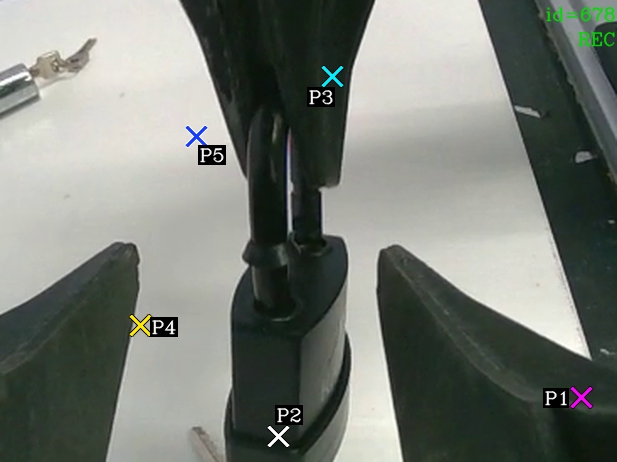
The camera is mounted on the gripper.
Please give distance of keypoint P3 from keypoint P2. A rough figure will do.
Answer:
0.08 metres
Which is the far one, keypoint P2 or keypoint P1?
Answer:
Keypoint P2
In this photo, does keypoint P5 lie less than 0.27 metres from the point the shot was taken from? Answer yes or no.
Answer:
No
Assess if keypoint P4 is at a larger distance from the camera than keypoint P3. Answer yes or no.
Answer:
Yes
